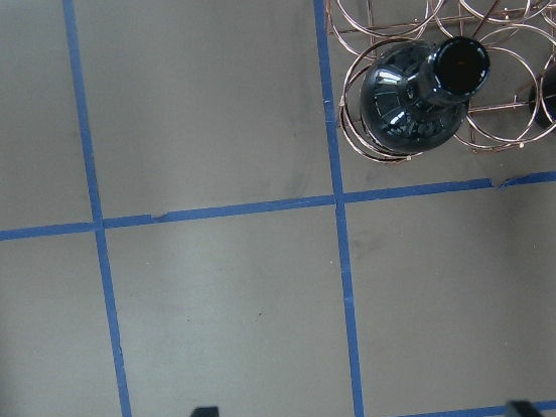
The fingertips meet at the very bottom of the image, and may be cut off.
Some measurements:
### What is the depth gap between the gripper fingertips and the racked bottle seen at (414, 95), along the approach direction only in cm? Number only.
12.6

### Shift the hand to face the racked bottle seen at (414, 95): how much over and up or down in cm?
4.0 to the right / 13.4 up

